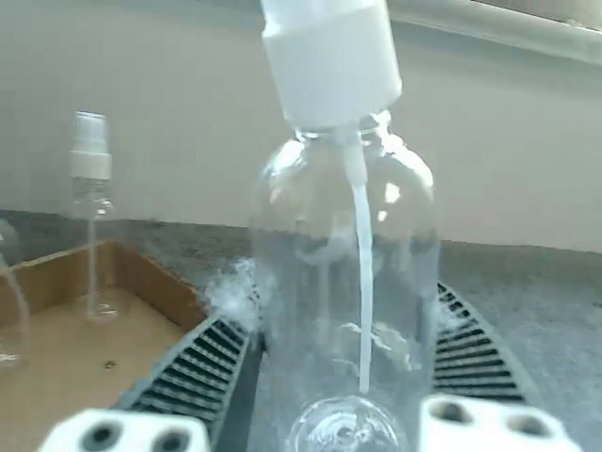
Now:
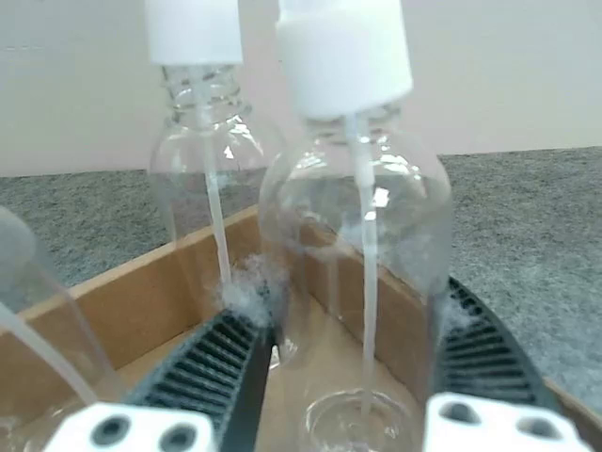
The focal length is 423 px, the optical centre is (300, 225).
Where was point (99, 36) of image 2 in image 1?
[27, 122]
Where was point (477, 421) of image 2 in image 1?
on the gripper
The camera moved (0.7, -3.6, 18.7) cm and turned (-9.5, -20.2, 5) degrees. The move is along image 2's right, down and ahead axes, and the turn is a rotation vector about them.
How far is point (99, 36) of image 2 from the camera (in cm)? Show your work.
In image 1: (27, 122)
Lens distortion: small
Without the rotation = (27, 122) rotated by (9.5, 20.2, -5) degrees = (188, 81)
Disparity in x = 188 − 99 = 89 px
Pixels from centre = 188 − 300 = -112 px
Depth = (focal length × move right − pixels from centre × move ahead) / disparity = (423 × 0.7 − (-112) × 18.7) / 89 = (296.1 − (-2094.4)) / 89 = 2390.5 / 89 = 26.9 cm
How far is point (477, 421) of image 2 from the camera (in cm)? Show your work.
In image 1: it moves with the camera, so can't triangulate
Depth ≈ 7.2 cm
